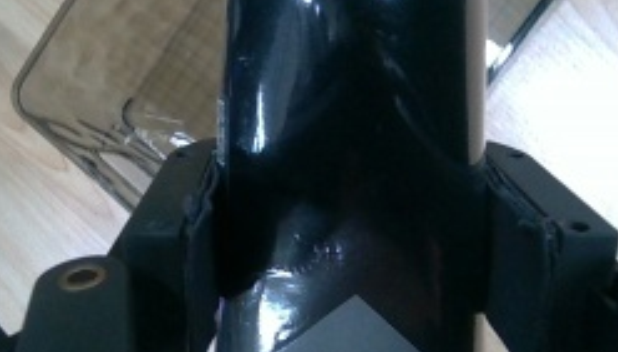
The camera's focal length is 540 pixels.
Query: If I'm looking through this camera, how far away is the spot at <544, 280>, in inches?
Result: I'd estimate 2.8 inches.
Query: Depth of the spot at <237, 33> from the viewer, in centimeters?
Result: Looks like 7.7 centimeters.
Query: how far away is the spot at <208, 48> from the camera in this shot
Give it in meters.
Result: I'd estimate 0.278 meters.
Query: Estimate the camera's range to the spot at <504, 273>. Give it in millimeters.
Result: That's 81 millimeters.
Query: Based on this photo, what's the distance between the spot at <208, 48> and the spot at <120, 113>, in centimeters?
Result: Close to 6.1 centimeters.
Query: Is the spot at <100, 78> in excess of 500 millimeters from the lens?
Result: no
